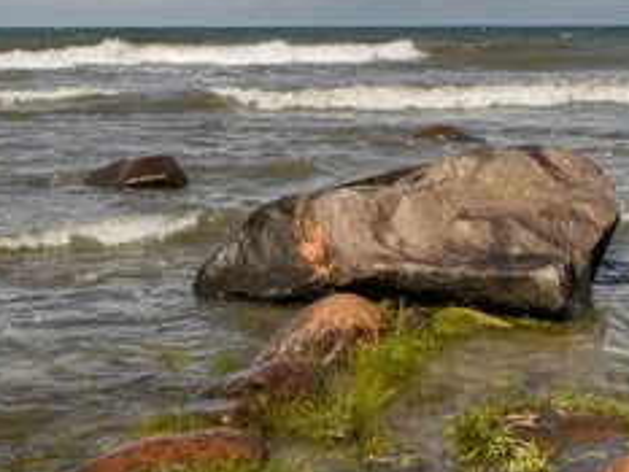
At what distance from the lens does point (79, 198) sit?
17.1 metres

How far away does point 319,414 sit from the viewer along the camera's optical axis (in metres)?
7.88

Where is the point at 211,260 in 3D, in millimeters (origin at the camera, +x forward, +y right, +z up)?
(11774, -991, -230)

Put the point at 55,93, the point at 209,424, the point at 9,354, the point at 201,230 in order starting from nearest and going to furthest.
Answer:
1. the point at 209,424
2. the point at 9,354
3. the point at 201,230
4. the point at 55,93

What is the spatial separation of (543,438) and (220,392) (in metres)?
2.29

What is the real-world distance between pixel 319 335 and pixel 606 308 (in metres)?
3.16

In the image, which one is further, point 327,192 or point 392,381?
point 327,192

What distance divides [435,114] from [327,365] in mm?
22456

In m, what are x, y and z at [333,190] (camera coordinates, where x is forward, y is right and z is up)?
(11.37, 0.18, 0.44)

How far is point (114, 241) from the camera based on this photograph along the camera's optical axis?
14.0 m

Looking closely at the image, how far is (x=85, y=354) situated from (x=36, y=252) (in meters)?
4.18

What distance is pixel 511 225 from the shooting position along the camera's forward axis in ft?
35.8

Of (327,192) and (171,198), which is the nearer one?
(327,192)

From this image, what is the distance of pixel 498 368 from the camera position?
9257 mm

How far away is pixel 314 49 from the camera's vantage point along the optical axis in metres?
60.6

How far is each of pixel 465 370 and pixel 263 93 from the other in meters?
26.2

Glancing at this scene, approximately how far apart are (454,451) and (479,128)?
20.0 meters

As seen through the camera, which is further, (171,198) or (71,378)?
(171,198)

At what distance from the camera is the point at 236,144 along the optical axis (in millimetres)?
23386

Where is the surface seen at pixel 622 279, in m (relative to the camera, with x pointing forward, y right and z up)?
(12.20, 3.11, -0.43)

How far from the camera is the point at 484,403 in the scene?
827cm

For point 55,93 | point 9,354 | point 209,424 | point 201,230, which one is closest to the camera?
point 209,424

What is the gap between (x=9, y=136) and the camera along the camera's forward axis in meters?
24.9
